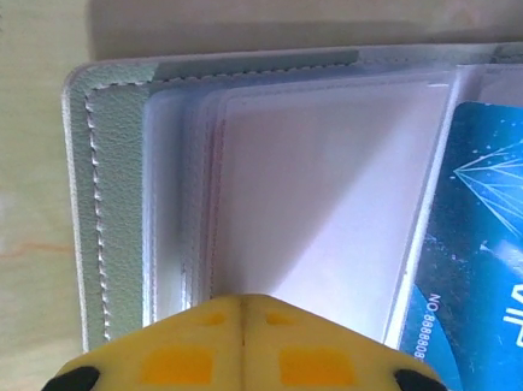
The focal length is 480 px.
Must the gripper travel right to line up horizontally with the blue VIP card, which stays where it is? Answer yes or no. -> Yes.
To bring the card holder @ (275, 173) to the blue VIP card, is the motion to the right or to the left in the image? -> Right.
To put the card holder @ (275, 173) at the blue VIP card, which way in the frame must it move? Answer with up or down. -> Down.
